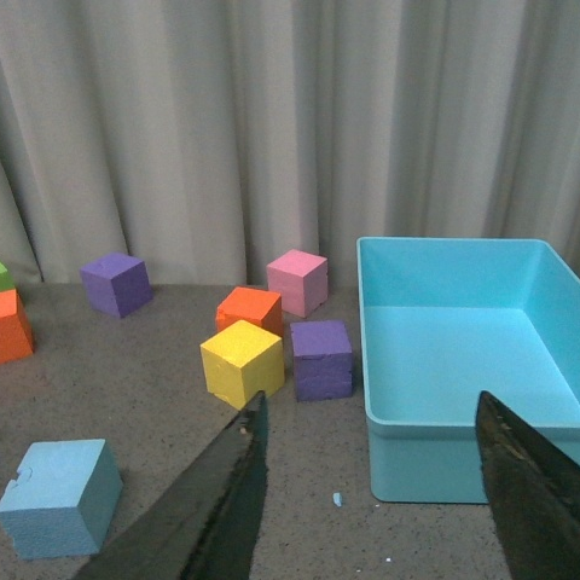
### Splitting the image down the middle and listing items per half, on which half's list, right or left, does the turquoise bin at (465, 317) not appear?
A: left
B: right
A

### Loading items starting from the right side of the image, is the purple cube at (117, 284) loaded before or after the pink cube at (296, 274)?
A: before
B: after
B

### Is the turquoise bin at (465, 317) closer to the left or right edge of the photo?
A: left
B: right
B

### Sweeping the gripper from the image's left edge toward its right edge, which object does it meet first, the yellow cube at (243, 361) or the purple cube at (117, 284)?
A: the purple cube
B: the yellow cube
A

